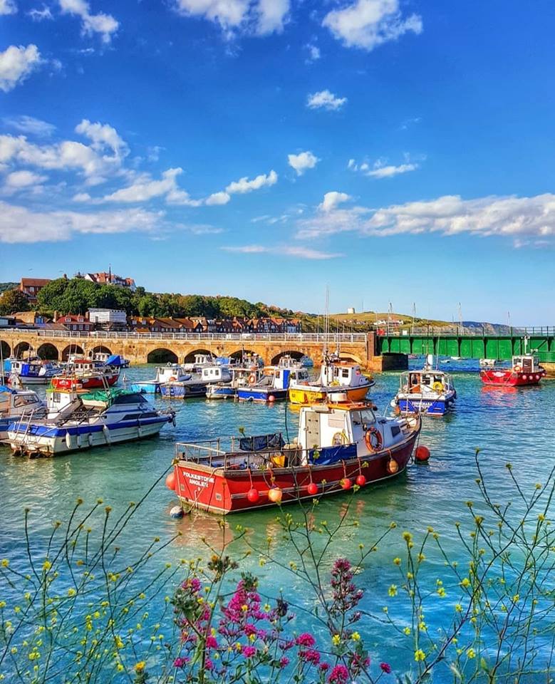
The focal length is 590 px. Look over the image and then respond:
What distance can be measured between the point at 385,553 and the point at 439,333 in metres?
64.0

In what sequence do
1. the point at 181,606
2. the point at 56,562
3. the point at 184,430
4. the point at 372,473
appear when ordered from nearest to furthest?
the point at 181,606, the point at 56,562, the point at 372,473, the point at 184,430

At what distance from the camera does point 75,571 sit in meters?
13.8

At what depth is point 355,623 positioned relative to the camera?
1124 cm

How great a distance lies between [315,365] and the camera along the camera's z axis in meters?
77.9

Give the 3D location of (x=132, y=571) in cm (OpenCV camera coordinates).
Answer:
(-144, 229, 591)

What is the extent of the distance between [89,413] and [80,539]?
13.8 metres

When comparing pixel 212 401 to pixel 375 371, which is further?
pixel 375 371

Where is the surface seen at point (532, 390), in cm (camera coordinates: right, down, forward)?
(2424, 464, 5619)

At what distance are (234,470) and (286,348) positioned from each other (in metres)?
62.3

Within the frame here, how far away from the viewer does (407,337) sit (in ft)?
246

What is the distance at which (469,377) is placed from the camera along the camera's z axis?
7312 centimetres

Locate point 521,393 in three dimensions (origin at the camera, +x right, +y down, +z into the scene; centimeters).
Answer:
(2216, 470, 5378)

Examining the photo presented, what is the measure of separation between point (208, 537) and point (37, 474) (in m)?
10.8

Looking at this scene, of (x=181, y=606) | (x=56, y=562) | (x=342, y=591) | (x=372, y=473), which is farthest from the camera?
(x=372, y=473)

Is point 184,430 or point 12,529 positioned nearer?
point 12,529

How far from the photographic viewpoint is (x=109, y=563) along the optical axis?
1388 cm

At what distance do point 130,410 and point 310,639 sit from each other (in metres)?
26.9

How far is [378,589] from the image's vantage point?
1259 centimetres

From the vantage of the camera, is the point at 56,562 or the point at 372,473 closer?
the point at 56,562

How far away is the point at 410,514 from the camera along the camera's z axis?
18.0m

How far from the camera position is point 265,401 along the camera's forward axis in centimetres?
4875

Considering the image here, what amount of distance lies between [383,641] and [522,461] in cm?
1724
